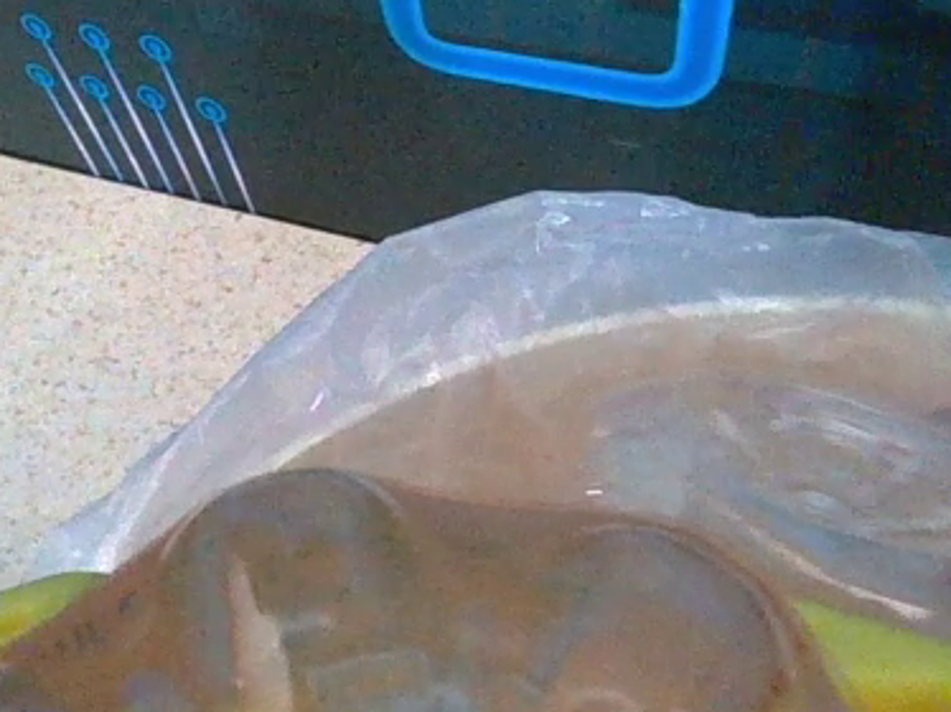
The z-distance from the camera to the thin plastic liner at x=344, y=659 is 7.4 centimetres.
